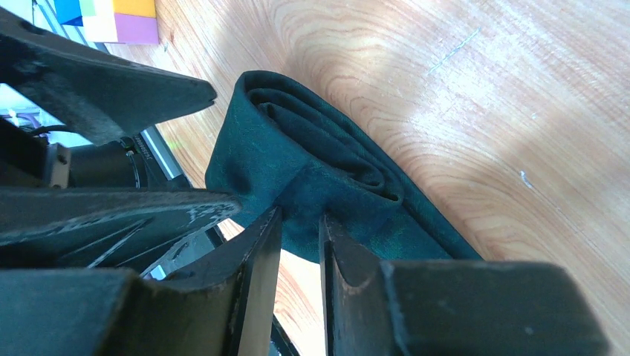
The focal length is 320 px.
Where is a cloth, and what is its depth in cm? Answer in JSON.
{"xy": [296, 159], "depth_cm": 12.9}
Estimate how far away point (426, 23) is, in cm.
12.7
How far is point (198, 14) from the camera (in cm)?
21.7
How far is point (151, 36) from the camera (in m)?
0.251
